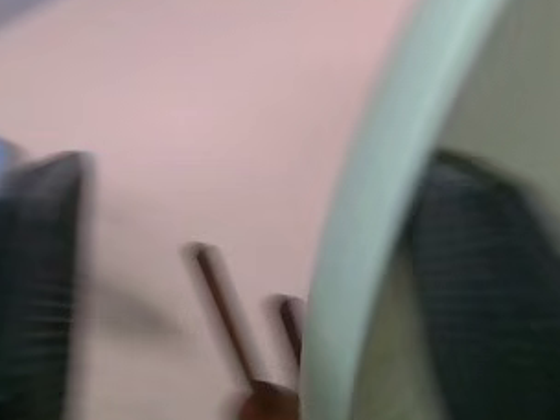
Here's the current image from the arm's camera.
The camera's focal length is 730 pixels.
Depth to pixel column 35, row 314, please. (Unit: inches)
About 2.8 inches
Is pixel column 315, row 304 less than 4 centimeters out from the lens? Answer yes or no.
No
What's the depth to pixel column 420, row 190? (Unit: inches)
About 3.3 inches
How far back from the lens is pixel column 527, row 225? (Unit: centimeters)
About 7.9 centimeters
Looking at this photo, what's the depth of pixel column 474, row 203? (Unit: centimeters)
About 8.1 centimeters
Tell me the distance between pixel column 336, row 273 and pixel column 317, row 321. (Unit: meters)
About 0.006 meters
